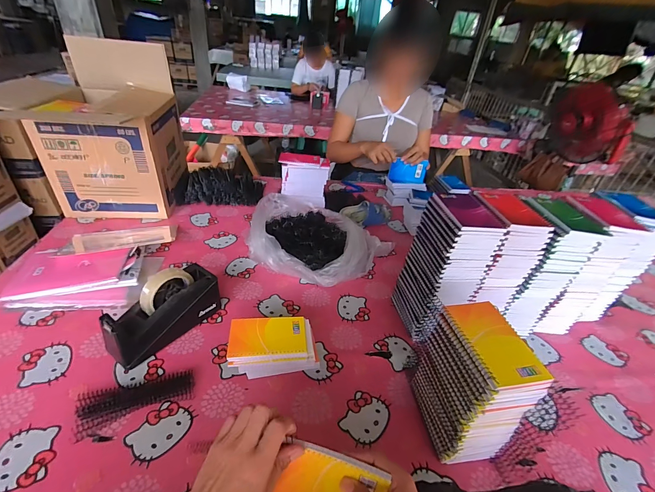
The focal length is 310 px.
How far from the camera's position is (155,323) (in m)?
0.566

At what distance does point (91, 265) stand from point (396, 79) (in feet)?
3.982

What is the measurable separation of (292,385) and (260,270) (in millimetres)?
332

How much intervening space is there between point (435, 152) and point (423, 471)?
2.660 m

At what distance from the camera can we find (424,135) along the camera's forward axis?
1.328m

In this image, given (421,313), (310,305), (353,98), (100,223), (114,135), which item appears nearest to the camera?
(421,313)

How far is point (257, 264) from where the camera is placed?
82.5 cm

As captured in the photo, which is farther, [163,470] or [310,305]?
[310,305]

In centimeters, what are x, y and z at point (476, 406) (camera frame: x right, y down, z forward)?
(18.9, 20.4, 39.5)

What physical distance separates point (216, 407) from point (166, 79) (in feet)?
3.338

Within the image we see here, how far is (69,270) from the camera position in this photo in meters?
0.718

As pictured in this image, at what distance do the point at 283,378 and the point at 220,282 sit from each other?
0.302 metres

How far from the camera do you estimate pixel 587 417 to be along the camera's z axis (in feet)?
1.857

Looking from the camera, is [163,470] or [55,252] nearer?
[163,470]

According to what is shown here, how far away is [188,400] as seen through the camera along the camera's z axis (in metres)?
0.516

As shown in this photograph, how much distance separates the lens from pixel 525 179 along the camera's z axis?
2.433m

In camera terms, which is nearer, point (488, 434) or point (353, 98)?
point (488, 434)

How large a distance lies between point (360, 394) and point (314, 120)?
2.171 m

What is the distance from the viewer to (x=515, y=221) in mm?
535

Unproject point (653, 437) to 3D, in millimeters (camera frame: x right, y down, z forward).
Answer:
(588, 344, 560)

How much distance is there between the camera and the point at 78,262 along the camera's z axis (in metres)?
0.733

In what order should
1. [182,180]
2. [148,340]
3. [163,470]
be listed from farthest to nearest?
[182,180] > [148,340] > [163,470]

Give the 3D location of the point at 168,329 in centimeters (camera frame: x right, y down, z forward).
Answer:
(-30.1, 15.9, 59.1)
